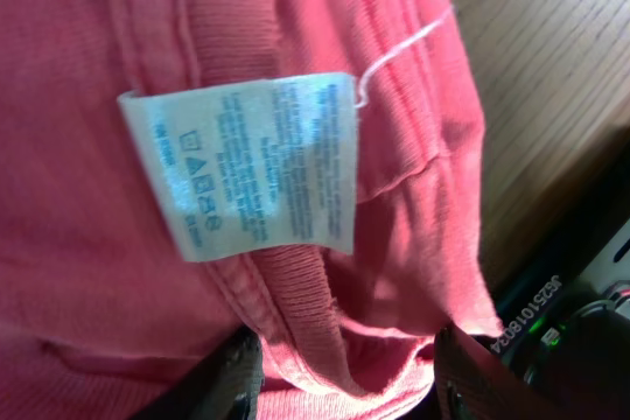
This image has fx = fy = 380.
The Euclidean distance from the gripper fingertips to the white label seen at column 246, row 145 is 5.6 centimeters.
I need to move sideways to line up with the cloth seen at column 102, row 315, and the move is 4.6 centimeters to the left.
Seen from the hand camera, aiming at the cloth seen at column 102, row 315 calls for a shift up.
